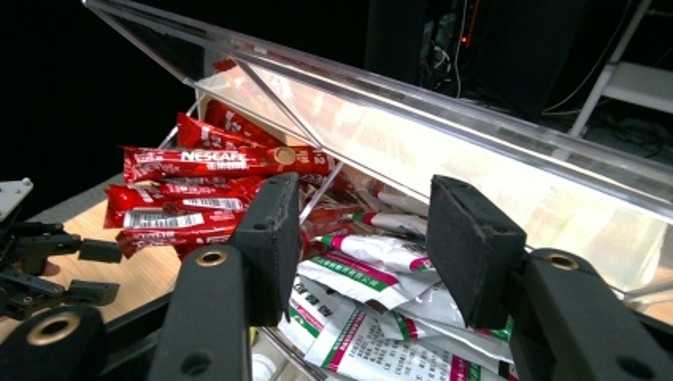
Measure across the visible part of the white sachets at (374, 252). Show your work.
Physical span ≈ 1.5 cm
Opposite edges: (371, 264), (379, 235)
Span in the image = √((379 - 371)² + (264 - 235)²) = 30 px
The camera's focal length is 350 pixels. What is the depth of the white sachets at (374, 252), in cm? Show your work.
Distance = focal length · physical span / span in the image = 350 · 1.5 / 30 = 17.5 cm
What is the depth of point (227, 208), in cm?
19.8
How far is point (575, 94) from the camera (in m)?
1.67
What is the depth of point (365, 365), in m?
0.14
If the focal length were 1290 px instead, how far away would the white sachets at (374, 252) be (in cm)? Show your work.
Distance = focal length · physical span / span in the image = 1290 · 1.5 / 30 = 64.5 cm
